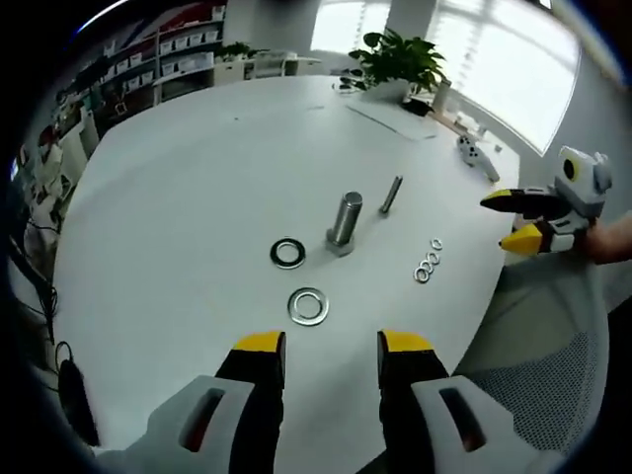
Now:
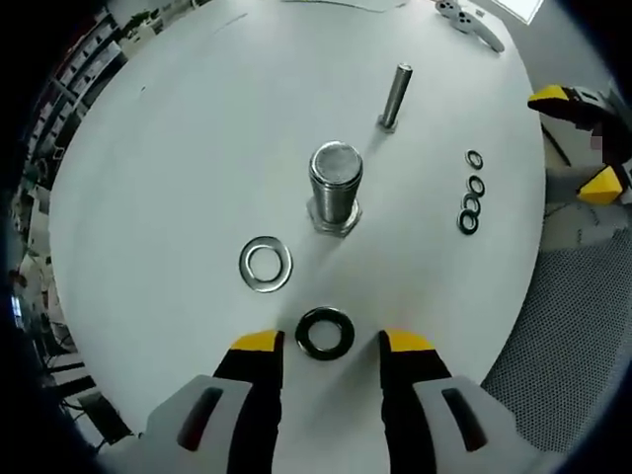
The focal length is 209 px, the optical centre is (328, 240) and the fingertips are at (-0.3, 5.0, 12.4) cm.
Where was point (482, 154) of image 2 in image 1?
[442, 243]
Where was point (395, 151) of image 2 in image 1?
[385, 229]
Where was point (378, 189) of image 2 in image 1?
[368, 242]
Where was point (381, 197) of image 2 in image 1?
[368, 246]
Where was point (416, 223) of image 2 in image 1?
[385, 266]
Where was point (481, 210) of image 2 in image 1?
[433, 272]
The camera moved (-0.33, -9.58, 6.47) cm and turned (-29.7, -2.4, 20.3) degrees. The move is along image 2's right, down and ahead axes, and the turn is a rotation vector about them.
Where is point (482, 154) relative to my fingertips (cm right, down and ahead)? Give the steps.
In image 1: (442, 243)
Lens distortion: too large to triangulate
Estimated depth ~ 14.4 cm
Right of the camera ~ 14.3 cm
Down from the camera ~ -8.0 cm
From the fingertips = (right, down, depth) - fingertips = (14.3, -8.0, 14.4) - (-0.3, 5.0, 12.4) = (14.6, -13.0, 2.0) cm
Between the fingers? no
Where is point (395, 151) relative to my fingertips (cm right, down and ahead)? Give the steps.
In image 1: (385, 229)
Lens distortion: too large to triangulate
Estimated depth ~ 14.4 cm
Right of the camera ~ 5.1 cm
Down from the camera ~ -6.8 cm
From the fingertips = (right, down, depth) - fingertips = (5.1, -6.8, 14.4) - (-0.3, 5.0, 12.4) = (5.4, -11.8, 2.0) cm
Between the fingers? no
